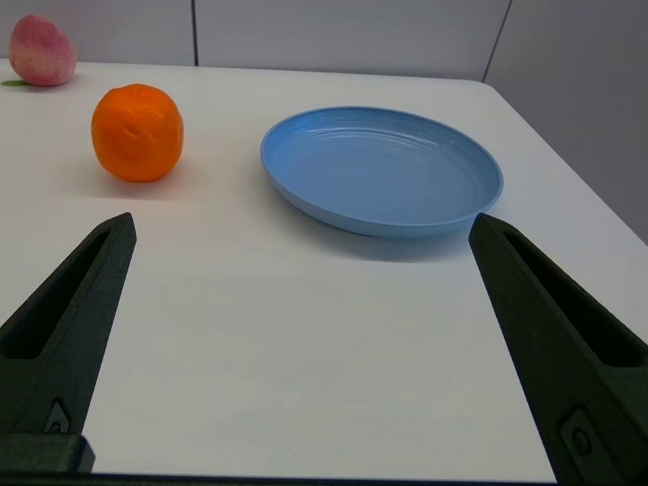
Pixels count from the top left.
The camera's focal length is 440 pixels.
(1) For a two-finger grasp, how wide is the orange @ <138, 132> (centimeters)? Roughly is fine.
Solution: I'd put it at 7 centimeters.
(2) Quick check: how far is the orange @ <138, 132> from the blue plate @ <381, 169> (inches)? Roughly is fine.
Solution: I'd say 9 inches.
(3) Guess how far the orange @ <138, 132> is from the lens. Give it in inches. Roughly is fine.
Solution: The orange @ <138, 132> sits about 13 inches away.
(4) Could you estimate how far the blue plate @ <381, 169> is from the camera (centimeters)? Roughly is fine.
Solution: It's roughly 40 centimeters from the lens.
